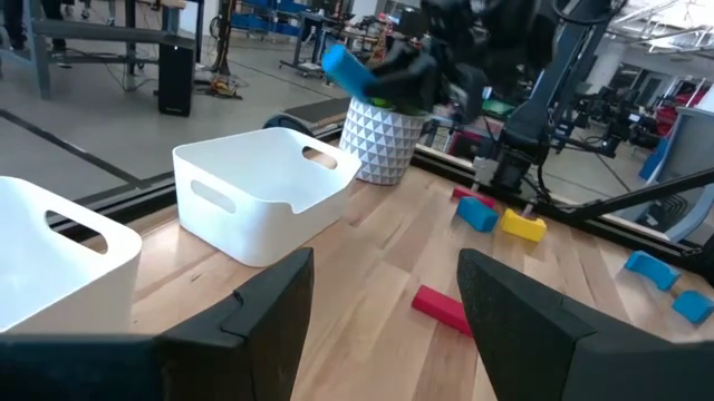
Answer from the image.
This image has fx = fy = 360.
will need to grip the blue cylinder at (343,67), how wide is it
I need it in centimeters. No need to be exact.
3
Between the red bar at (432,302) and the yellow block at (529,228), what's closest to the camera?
red bar
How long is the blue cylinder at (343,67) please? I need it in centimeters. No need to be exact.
5
